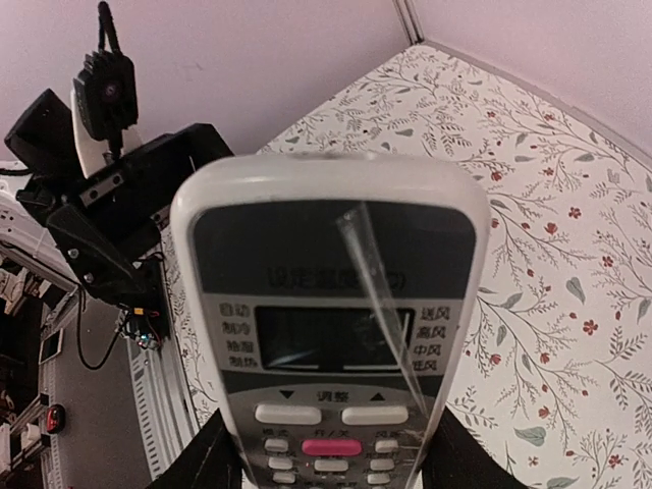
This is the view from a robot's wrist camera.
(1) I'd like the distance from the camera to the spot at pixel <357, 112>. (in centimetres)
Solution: 61.3 centimetres.
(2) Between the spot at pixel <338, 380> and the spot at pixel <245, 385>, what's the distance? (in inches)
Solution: 0.8 inches.
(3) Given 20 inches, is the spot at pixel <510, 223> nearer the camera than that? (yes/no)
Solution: Yes.
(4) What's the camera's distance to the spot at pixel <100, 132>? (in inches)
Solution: 7.0 inches.
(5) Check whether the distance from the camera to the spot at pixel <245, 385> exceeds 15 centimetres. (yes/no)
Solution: No.
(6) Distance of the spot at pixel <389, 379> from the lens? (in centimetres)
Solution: 6.5 centimetres.
